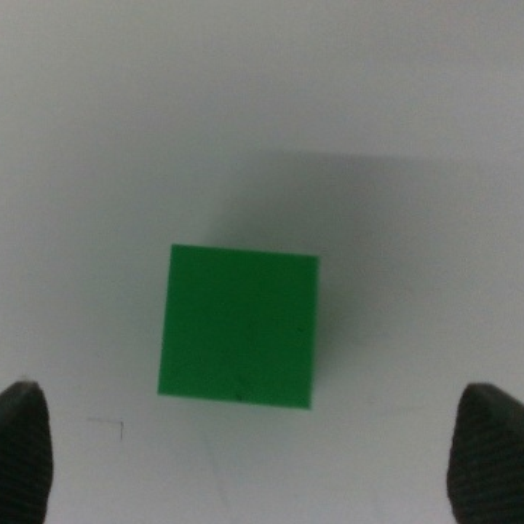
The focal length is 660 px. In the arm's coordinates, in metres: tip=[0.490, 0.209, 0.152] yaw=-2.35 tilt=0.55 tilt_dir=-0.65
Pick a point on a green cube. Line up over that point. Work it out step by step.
Green cube: pixel (237, 323)
Spot straight below the gripper: (261, 410)
Offset right in the picture ≈ -0.007 m
Offset up in the picture ≈ 0.028 m
Picture right, in the arm's axes = (cos(yaw), sin(yaw)) = (cos(-2.35), sin(-2.35)) = (-0.703, -0.711)
Picture up, in the arm's axes = (-sin(yaw), cos(yaw)) = (0.711, -0.703)
Move = offset right * picture right + offset up * picture up = -0.007 * (-0.703, -0.711) + 0.028 * (0.711, -0.703) = (0.025, -0.015) m
New position = tip + move = (0.490, 0.209) + (0.025, -0.015) = (0.515, 0.194) m
Length of the move = sqrt(0.025^2 + (-0.015)^2) = 0.029 m
Lined up before moving (within 0.02 m)? 0.029 >= 0.02, so no
